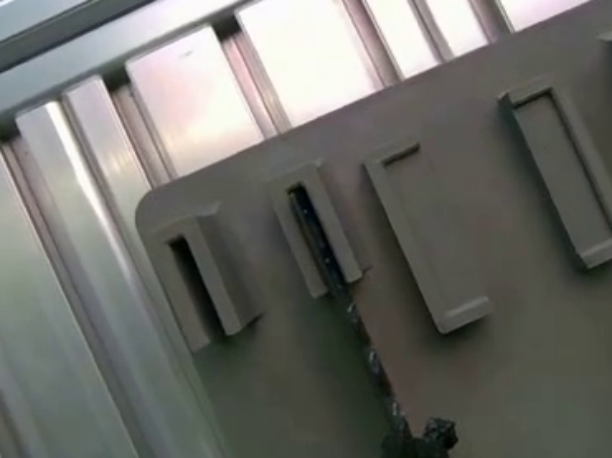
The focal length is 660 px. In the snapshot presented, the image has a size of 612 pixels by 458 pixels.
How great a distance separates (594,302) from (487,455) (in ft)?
0.19

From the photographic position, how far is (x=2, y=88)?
217mm

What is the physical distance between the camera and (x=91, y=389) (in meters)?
0.22

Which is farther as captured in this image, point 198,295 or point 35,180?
point 35,180

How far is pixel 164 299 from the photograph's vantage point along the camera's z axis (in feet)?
0.70

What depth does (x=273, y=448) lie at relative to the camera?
208 mm

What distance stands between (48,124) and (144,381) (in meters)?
0.09

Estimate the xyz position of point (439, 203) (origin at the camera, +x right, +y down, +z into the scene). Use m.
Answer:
(0.040, -0.008, 0.193)

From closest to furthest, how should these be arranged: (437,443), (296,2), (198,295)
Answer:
(437,443) < (198,295) < (296,2)

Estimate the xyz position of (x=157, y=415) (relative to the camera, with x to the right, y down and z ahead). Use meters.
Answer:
(-0.046, 0.059, 0.216)

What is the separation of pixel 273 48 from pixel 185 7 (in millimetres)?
32

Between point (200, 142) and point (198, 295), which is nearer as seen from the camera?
point (198, 295)

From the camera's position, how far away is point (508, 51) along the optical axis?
0.20 meters

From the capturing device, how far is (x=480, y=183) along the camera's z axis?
0.655ft

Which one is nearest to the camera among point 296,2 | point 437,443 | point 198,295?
point 437,443

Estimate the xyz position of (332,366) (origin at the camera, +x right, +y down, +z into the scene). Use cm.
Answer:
(0.9, 4.2, 20.5)

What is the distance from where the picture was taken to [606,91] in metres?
0.20

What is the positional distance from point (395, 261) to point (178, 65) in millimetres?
94

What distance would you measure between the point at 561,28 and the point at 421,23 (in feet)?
0.15

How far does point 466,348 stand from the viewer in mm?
202

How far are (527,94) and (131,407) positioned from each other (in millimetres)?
157

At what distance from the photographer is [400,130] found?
0.20m

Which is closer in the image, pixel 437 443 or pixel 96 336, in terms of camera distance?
pixel 437 443
